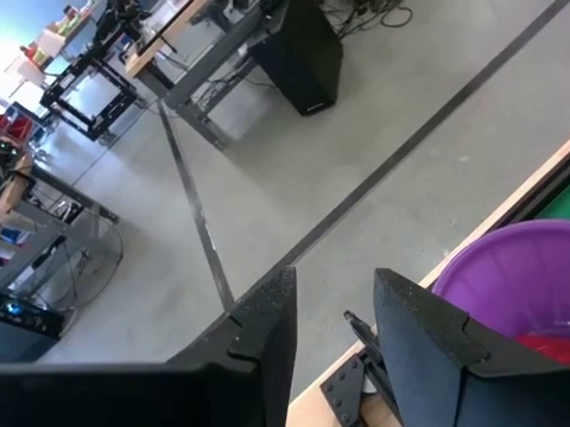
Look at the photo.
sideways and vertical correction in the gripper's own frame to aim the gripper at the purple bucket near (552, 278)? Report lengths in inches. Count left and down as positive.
(-8.1, 4.2)
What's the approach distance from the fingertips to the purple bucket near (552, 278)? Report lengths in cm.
19.5
